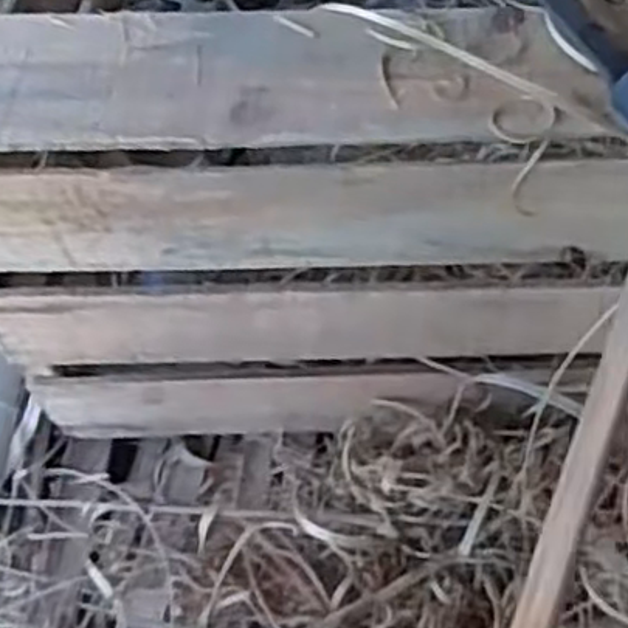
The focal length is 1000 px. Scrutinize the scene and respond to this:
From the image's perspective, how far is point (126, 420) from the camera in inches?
31.38

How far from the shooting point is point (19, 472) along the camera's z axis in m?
0.836

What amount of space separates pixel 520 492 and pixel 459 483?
43 mm

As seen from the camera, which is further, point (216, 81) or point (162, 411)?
point (162, 411)

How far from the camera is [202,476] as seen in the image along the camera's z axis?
2.777 ft

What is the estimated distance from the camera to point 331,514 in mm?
729

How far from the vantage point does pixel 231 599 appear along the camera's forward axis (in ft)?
2.323

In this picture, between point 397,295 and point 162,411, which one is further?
point 162,411

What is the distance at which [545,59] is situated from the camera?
0.513 metres

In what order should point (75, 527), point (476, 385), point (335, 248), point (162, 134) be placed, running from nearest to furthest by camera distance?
point (162, 134), point (335, 248), point (476, 385), point (75, 527)

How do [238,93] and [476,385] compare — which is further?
[476,385]

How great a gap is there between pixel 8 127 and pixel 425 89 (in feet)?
0.714

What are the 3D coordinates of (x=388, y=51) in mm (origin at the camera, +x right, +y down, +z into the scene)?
(39, -141, 526)

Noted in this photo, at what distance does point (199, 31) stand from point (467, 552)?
378 mm

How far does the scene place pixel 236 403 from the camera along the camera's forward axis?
0.763 meters

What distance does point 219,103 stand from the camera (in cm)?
52.9

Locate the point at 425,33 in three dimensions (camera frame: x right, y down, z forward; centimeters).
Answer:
(5.9, -15.0, 52.0)

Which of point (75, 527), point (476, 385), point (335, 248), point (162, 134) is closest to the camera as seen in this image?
point (162, 134)

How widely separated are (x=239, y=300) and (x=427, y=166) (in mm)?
174

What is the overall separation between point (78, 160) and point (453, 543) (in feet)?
1.171

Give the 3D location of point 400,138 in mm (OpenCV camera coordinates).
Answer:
(44, -89, 504)

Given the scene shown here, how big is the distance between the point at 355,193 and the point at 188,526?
1.138ft

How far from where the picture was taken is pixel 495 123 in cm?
49.7
